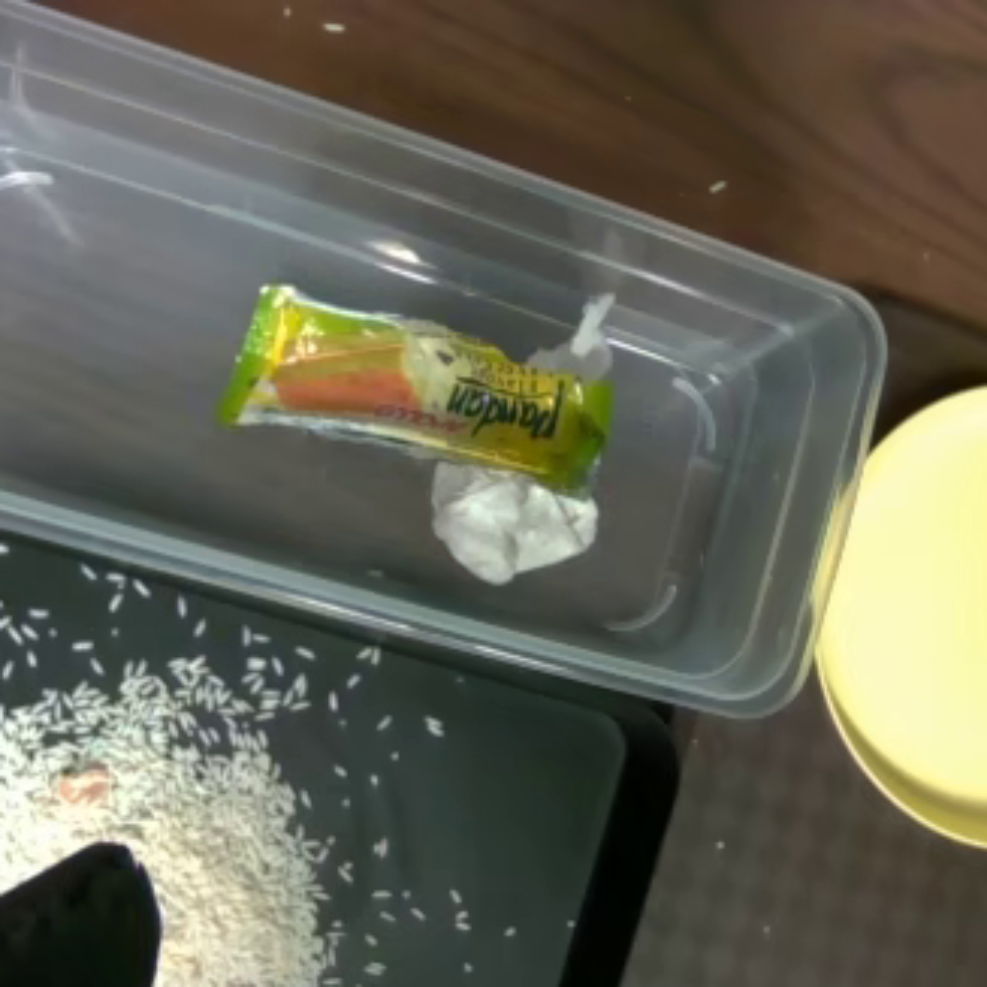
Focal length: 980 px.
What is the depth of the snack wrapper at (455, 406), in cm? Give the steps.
True span ≈ 13.2 cm
Endpoints: (243, 350), (602, 446)
Span in the image = √((602 - 243)² + (446 - 350)²) = 372 px
Distance = focal length · true span / span in the image = 980 · 13.2 / 372 = 34.8 cm
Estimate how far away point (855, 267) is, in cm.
40.9
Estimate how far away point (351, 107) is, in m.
0.377
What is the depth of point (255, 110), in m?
0.301
